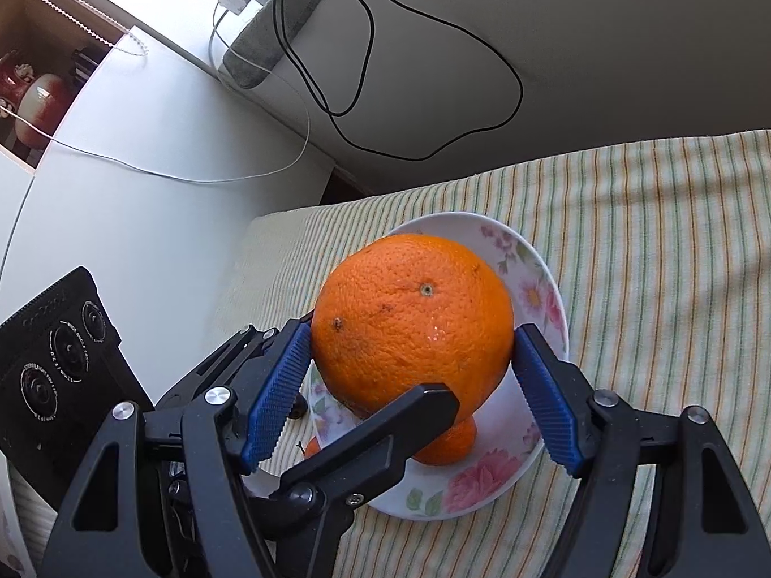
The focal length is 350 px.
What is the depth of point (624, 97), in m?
0.345
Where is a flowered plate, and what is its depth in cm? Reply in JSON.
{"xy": [428, 493], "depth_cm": 14.3}
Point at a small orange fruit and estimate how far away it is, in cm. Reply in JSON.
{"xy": [412, 309], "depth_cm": 10.0}
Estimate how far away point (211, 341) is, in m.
0.472
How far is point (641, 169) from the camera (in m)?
0.162
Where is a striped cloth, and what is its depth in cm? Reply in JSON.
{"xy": [702, 261], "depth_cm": 12.2}
